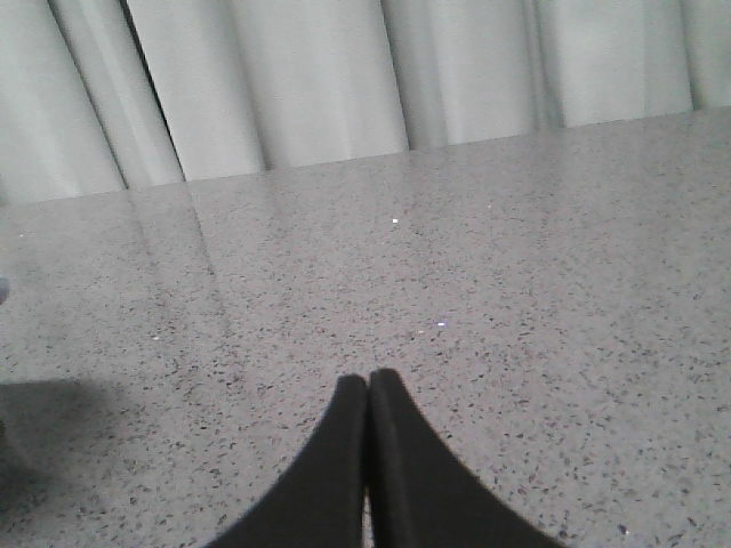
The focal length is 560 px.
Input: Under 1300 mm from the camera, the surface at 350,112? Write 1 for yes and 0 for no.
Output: 1
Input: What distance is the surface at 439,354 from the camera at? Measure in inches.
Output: 10.6 in
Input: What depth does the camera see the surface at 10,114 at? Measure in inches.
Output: 25.5 in
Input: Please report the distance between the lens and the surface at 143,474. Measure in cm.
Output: 23.0 cm
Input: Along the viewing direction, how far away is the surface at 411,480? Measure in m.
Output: 0.075 m
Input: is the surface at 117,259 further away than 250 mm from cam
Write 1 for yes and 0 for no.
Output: 1
